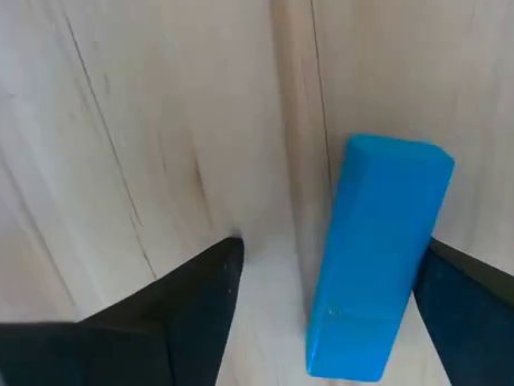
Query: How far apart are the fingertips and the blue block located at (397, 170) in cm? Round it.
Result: approx. 4 cm
